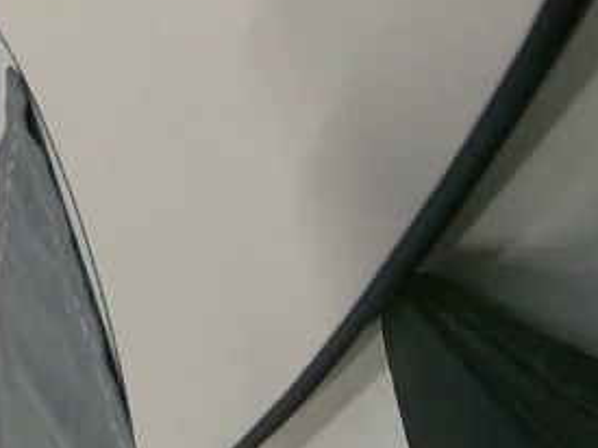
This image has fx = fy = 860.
What is the Euclidean distance between the spot at (451,412) and the spot at (14,181)? Give it in inches.
14.6 in.

Please report the distance between the lens and the spot at (14,181). Give it in inches.
17.7 in.

Depth to the spot at (429,214), please. Give it in inches.
5.5 in.

is the camera less than 2.3 in away from the spot at (451,412)
Nope.

Depth check: which is nearer the camera, the spot at (294,438) or the spot at (279,33)?
The spot at (279,33).

The spot at (429,214) and the spot at (279,33): distance? Give it in inches.
2.1 in.

From the camera, how far is the spot at (144,294)? Give it in inches.
10.0 in.

